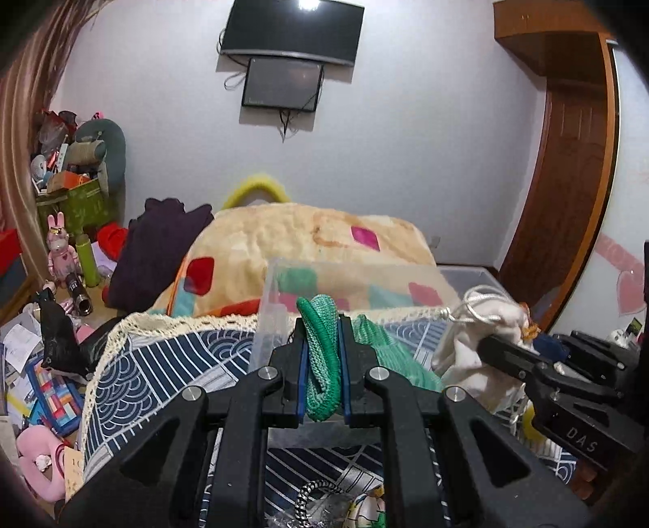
- How far is the spot at (x=479, y=283) to the green knit at (x=323, y=362)?
- 10.2 inches
- Which is closer to where the photo was taken from, the spot at (x=224, y=183) or the green knit at (x=323, y=362)?
- The green knit at (x=323, y=362)
- Could you work out the distance between the spot at (x=224, y=183) and the spot at (x=434, y=427)?
- 58.5 inches
- Say how far the spot at (x=398, y=457) is from the spot at (x=204, y=293).
- 20.4 inches
- What's the z-distance of the spot at (x=280, y=153) from the camera?
- 50.8 inches
